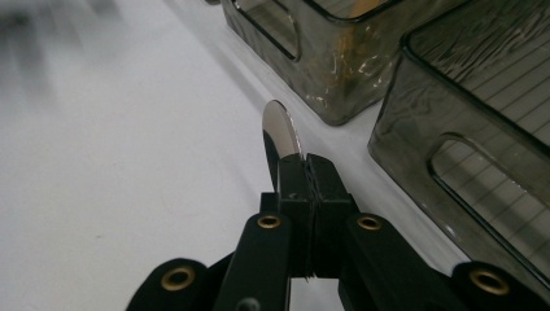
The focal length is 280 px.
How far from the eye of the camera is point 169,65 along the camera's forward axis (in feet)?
0.740

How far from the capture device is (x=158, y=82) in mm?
217

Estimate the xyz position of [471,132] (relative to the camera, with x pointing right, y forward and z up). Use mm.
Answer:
(67, 95, 8)

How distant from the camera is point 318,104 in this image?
17.1 centimetres

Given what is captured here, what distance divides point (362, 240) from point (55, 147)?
0.730 ft

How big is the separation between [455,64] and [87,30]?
0.306 m

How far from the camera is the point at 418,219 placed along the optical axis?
0.144 metres

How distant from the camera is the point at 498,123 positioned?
0.278 ft

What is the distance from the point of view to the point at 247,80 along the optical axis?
0.206 m

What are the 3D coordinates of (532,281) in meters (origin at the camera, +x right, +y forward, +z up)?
(0.099, 0.107, -0.048)

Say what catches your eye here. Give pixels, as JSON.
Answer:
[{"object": "spoon", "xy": [279, 130]}]

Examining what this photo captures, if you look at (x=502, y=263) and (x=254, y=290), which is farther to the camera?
(x=502, y=263)

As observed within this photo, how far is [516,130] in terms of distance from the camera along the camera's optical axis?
8.2 cm

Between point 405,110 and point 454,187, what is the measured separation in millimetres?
63

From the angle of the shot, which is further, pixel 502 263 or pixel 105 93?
pixel 105 93

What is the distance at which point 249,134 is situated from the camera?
0.597 ft

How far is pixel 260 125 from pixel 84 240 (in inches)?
4.86

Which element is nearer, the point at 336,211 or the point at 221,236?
the point at 336,211
